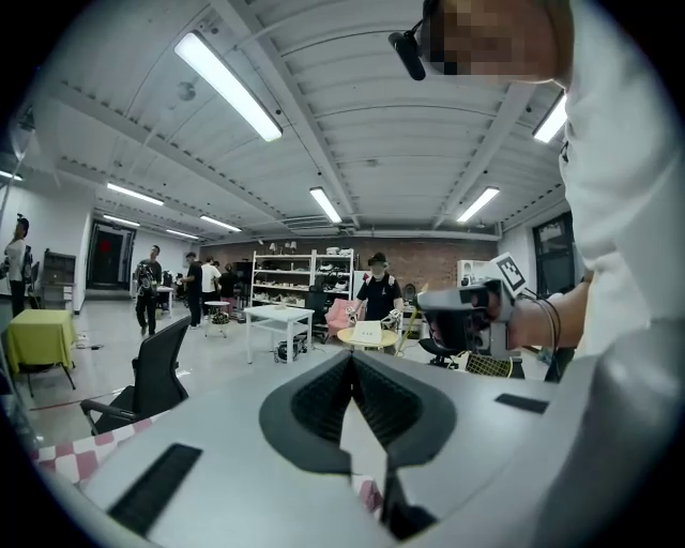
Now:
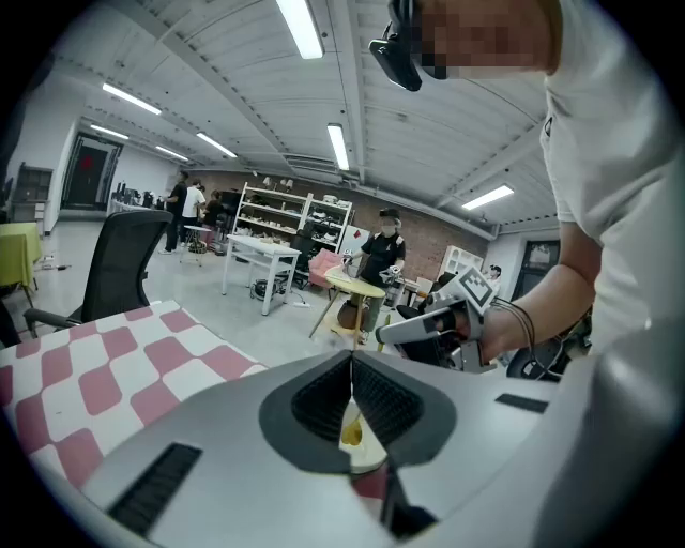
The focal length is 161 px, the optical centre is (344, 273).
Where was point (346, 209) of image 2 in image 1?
[349, 256]
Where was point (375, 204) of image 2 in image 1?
[375, 244]
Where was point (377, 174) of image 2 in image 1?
[369, 217]
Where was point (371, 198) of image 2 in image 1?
[370, 239]
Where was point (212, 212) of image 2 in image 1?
[228, 284]
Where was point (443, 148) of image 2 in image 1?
[419, 175]
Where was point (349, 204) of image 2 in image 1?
[351, 251]
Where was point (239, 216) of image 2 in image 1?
[254, 283]
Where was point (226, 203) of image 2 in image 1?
[240, 271]
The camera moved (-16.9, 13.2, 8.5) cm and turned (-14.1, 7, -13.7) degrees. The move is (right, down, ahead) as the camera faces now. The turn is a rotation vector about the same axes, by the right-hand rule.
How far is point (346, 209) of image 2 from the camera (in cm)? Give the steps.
Match in image 1: (349, 256)
Lens distortion: small
Corrected for the turn = (349, 256) rotated by (14.1, -7, 13.7) degrees = (338, 214)
Shift in x = 338 - 346 = -8 px, too small to triangulate
Depth ≈ 345.4 cm
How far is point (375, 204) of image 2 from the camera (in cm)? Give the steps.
Match in image 1: (375, 244)
Lens distortion: small
Corrected for the turn = (375, 244) rotated by (14.1, -7, 13.7) degrees = (368, 208)
Shift in x = 368 - 375 = -7 px, too small to triangulate
Depth ≈ 387.5 cm
